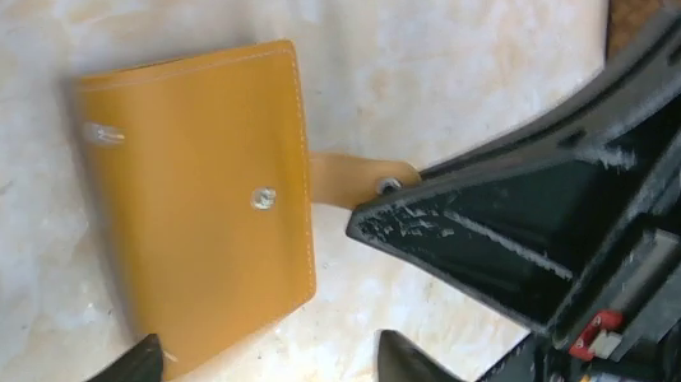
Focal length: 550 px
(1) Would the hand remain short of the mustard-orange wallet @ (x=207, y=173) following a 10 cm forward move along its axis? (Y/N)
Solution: N
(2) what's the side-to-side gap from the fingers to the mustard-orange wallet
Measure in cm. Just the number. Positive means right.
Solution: -2.3
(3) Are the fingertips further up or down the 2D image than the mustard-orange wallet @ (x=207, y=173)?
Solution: down
